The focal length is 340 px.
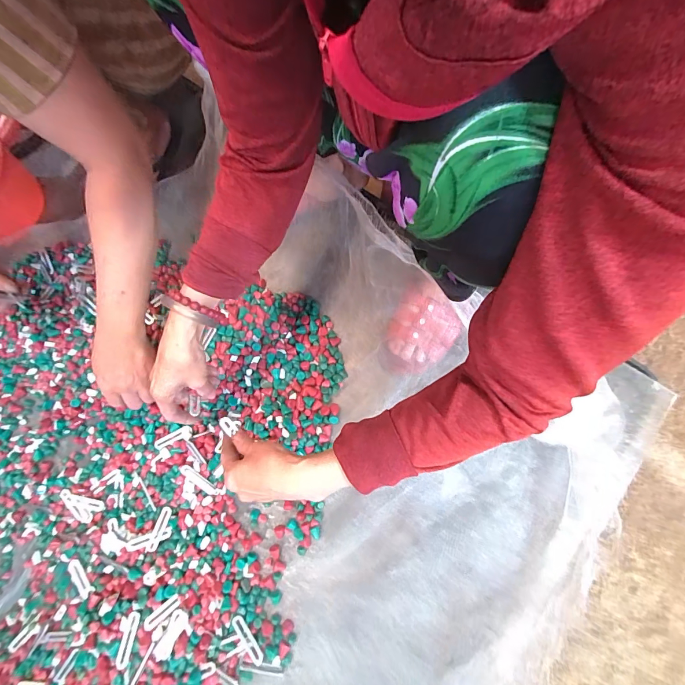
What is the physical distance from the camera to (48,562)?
484 millimetres

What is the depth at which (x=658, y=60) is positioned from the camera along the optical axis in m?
0.099

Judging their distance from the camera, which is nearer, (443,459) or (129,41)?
(443,459)

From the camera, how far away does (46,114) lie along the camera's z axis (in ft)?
1.092

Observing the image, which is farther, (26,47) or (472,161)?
(26,47)

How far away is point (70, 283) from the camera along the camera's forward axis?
58.9cm

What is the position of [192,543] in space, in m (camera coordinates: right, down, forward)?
(-0.205, 0.274, 0.470)

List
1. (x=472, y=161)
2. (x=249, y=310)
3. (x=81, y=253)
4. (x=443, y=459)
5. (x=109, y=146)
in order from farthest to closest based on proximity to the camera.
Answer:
(x=81, y=253) > (x=249, y=310) > (x=109, y=146) > (x=443, y=459) > (x=472, y=161)

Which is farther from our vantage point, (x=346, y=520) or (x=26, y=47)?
(x=346, y=520)

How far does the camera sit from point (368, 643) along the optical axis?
0.421 meters

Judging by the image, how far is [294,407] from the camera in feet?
1.641

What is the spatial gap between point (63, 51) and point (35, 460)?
53.6 centimetres

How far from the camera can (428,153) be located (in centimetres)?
15.8

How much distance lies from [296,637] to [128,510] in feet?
0.960

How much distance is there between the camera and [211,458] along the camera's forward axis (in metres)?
0.511

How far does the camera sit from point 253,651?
1.437 feet

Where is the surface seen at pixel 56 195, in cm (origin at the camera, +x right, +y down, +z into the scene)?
(-57.2, -29.3, 68.8)

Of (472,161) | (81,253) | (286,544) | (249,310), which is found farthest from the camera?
(81,253)

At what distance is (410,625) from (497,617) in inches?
4.07

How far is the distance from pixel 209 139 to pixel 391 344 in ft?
1.439

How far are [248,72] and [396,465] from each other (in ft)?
1.077

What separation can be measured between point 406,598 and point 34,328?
27.21 inches

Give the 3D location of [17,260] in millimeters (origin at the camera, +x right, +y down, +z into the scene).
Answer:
(-572, -144, 606)
